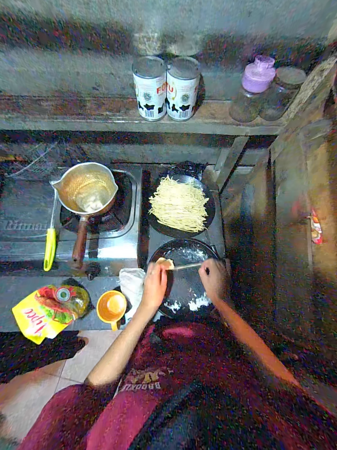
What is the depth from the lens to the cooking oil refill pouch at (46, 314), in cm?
50.8
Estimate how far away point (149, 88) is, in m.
0.379
